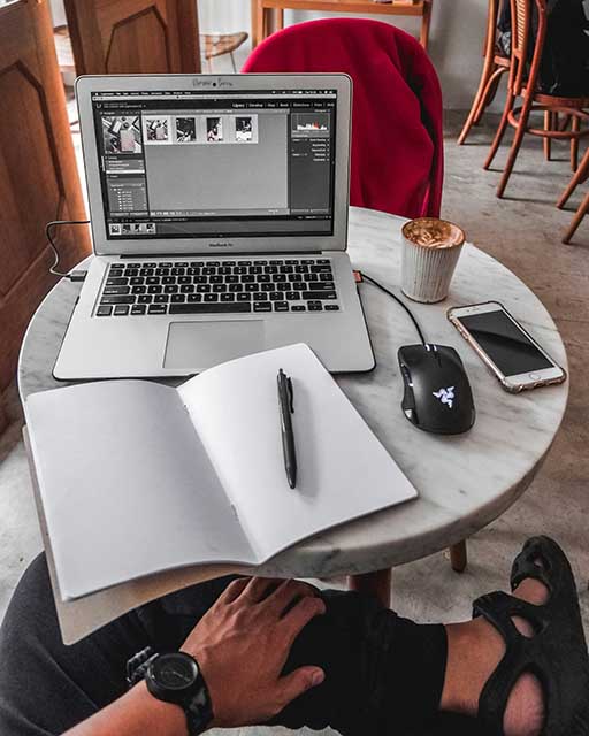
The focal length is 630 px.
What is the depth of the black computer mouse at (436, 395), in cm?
69.7
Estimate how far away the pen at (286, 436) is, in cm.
66.6
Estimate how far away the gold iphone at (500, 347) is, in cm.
80.1
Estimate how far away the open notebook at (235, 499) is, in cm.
62.7
